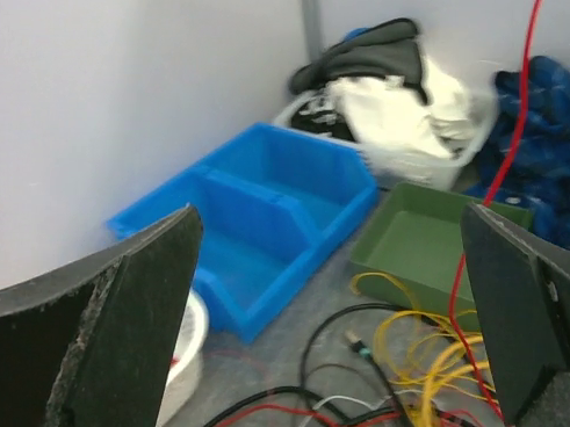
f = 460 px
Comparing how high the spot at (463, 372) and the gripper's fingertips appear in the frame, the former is lower.
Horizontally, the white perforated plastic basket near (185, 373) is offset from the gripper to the left.
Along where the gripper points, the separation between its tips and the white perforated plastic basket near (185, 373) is 1.8 in.
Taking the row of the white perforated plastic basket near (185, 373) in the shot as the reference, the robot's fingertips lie above it.
